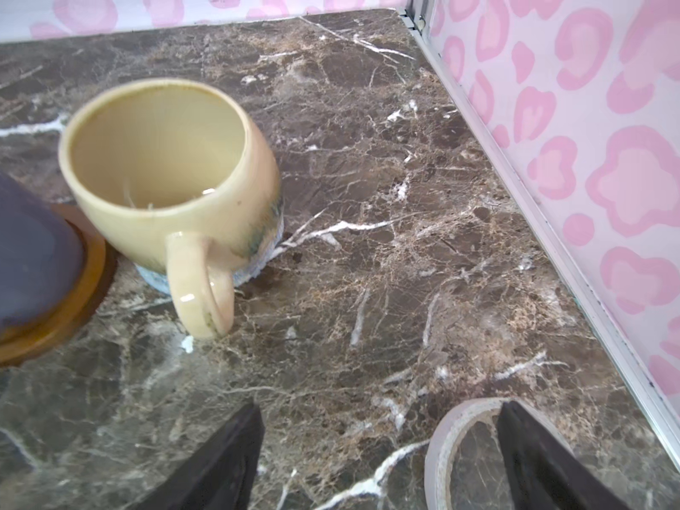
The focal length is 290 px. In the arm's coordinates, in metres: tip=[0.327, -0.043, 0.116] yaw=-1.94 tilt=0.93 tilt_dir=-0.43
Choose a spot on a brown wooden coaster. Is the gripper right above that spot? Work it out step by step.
Brown wooden coaster: at (74, 309)
Spot straight below the gripper: (362, 412)
Offset right in the image ≈ -0.190 m
Offset up in the image ≈ 0.057 m
Image right, in the arm's axes = (cos(yaw), sin(yaw)) = (cos(-1.94), sin(-1.94)) = (-0.361, -0.933)
Image up, in the arm's axes = (-sin(yaw), cos(yaw)) = (0.933, -0.361)
Move = offset right * image right + offset up * image up = -0.190 * (-0.361, -0.933) + 0.057 * (0.933, -0.361) = (0.122, 0.157) m
Target = tip + move = (0.327, -0.043) + (0.122, 0.157) = (0.449, 0.114) m
Distance to move = sqrt(0.122^2 + 0.157^2) = 0.199 m
Lined up (within 0.02 m)? 0.199 >= 0.02, so no
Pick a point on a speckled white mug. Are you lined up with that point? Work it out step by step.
Speckled white mug: at (167, 162)
Spot straight below the gripper: (362, 412)
Offset right in the image ≈ -0.133 m
Offset up in the image ≈ 0.139 m
Image right, in the arm's axes = (cos(yaw), sin(yaw)) = (cos(-1.94), sin(-1.94)) = (-0.361, -0.933)
Image up, in the arm's axes = (-sin(yaw), cos(yaw)) = (0.933, -0.361)
Move = offset right * image right + offset up * image up = -0.133 * (-0.361, -0.933) + 0.139 * (0.933, -0.361) = (0.178, 0.074) m
Target = tip + move = (0.327, -0.043) + (0.178, 0.074) = (0.505, 0.031) m
Distance to move = sqrt(0.178^2 + 0.074^2) = 0.193 m
Lined up (within 0.02 m)? 0.193 >= 0.02, so no
